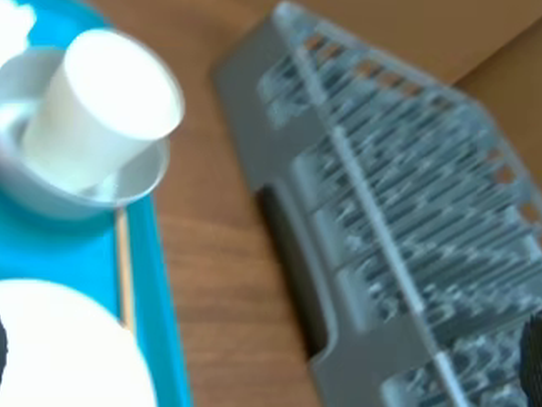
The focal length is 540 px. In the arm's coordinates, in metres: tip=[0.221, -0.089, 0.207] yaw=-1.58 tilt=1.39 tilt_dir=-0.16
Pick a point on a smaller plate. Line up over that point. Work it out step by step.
Smaller plate: at (49, 362)
Going straight down, the gripper lands: below the picture
Offset right in the picture ≈ 0.028 m
Offset up in the picture ≈ 0.079 m
Picture right, in the arm's axes = (cos(yaw), sin(yaw)) = (cos(-1.58), sin(-1.58)) = (-0.009, -1.000)
Picture up, in the arm's axes = (-sin(yaw), cos(yaw)) = (1.000, -0.009)
Move = offset right · picture right + offset up · picture up = 0.028 · (-0.009, -1.000) + 0.079 · (1.000, -0.009) = (0.079, -0.029) m
Target = tip + move = (0.221, -0.089) + (0.079, -0.029) = (0.300, -0.118) m
Length of the move = √(0.079² + (-0.029)²) = 0.084 m
Lined up before moving (within 0.02 m)? 0.084 ≥ 0.02, so no
